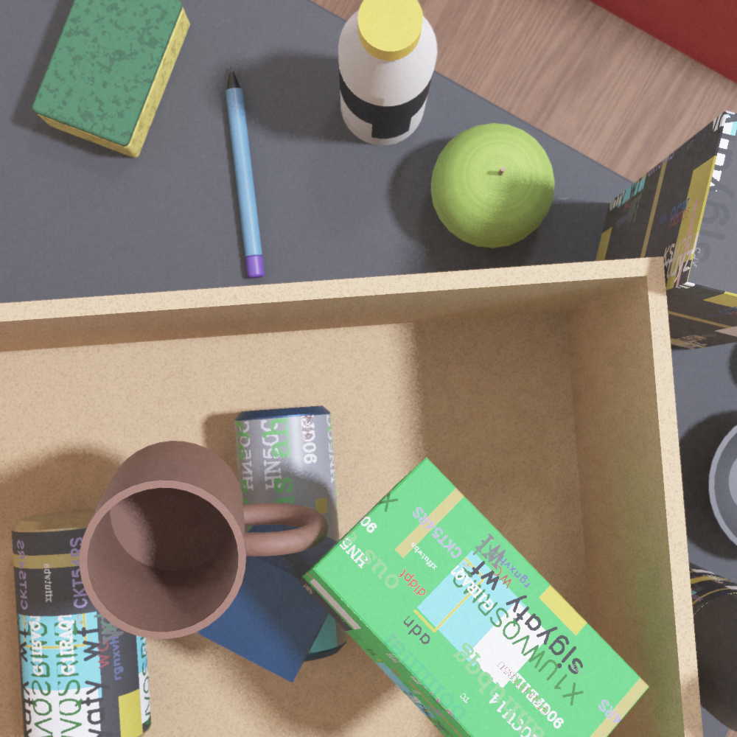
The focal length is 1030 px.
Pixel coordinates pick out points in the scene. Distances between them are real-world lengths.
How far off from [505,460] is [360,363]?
101 millimetres

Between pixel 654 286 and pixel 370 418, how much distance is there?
0.21 metres

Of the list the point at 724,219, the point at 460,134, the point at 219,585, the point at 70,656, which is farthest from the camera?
the point at 460,134

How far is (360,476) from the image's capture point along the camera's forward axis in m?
0.60

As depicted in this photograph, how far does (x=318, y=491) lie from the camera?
0.55 meters

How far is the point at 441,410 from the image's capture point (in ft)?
1.97

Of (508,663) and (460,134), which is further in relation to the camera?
(460,134)

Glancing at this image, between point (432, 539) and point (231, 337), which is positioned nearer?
point (432, 539)

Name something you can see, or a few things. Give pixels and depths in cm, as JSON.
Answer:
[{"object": "mug", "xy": [180, 540], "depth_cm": 49.2}, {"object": "can", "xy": [71, 640], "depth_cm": 52.7}]

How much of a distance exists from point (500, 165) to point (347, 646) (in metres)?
0.28

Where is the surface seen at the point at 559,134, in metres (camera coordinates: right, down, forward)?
(0.225, -0.275, 1.217)

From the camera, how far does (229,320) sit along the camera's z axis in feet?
1.66

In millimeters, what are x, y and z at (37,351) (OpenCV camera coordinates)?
(-191, -10, 598)

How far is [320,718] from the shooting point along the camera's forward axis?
592mm

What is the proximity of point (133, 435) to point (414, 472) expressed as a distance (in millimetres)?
227

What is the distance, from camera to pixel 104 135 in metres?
0.57

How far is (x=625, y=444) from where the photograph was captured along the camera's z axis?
19.31 inches

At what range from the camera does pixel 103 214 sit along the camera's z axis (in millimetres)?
604
